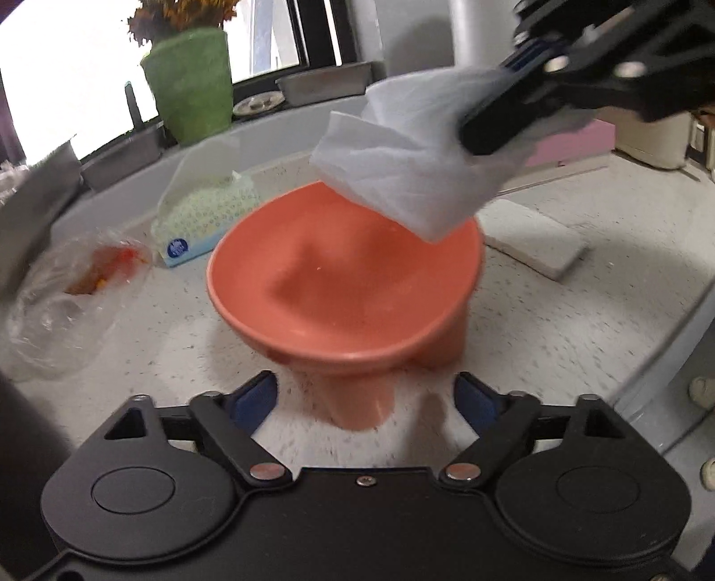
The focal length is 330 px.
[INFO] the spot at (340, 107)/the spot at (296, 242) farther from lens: the spot at (340, 107)
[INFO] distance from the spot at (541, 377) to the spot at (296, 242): 156 mm
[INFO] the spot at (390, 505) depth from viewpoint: 50 mm
